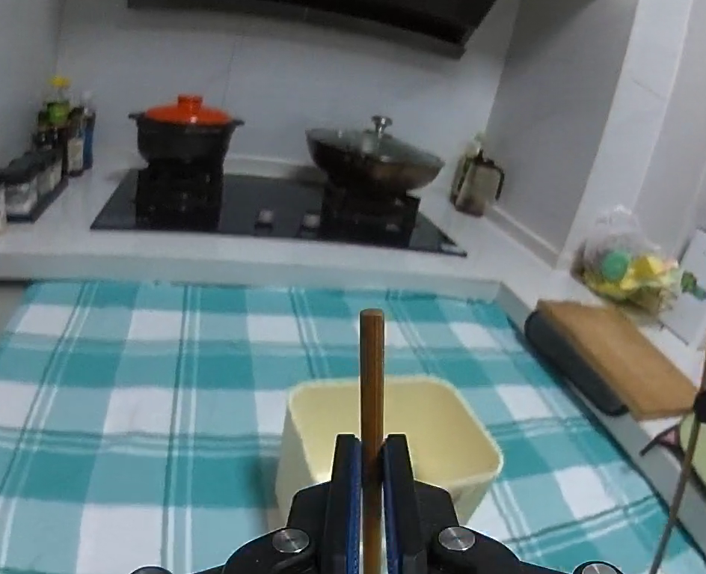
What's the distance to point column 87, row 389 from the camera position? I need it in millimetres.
470
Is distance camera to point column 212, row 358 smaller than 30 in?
yes
